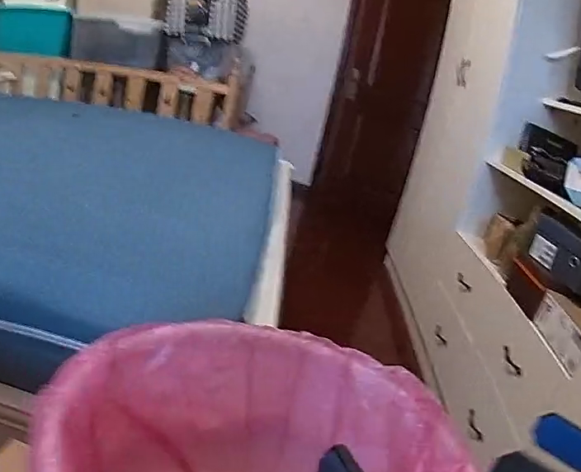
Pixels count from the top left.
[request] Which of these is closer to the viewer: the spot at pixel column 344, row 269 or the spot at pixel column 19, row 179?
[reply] The spot at pixel column 19, row 179.
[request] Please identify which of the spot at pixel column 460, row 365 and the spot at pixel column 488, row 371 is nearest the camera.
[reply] The spot at pixel column 488, row 371.
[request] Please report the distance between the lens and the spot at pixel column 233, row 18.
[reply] About 9.2 feet.
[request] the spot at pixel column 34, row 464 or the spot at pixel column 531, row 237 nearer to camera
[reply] The spot at pixel column 34, row 464.
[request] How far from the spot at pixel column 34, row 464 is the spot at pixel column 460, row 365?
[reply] About 4.8 feet.
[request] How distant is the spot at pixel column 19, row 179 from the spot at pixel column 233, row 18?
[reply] About 7.3 feet.
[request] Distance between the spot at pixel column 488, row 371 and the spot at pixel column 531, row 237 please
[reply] About 1.2 feet.
